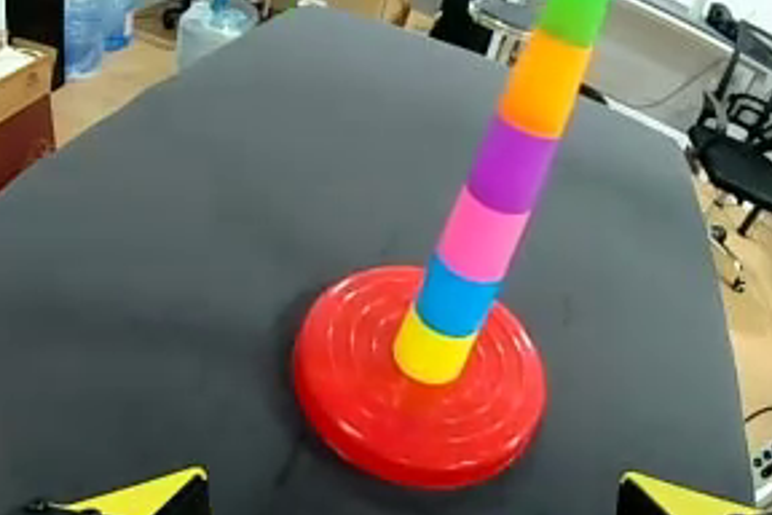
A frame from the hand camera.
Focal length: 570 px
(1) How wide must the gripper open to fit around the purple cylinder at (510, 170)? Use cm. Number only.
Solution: 3.4
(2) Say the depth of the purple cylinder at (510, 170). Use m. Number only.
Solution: 0.268
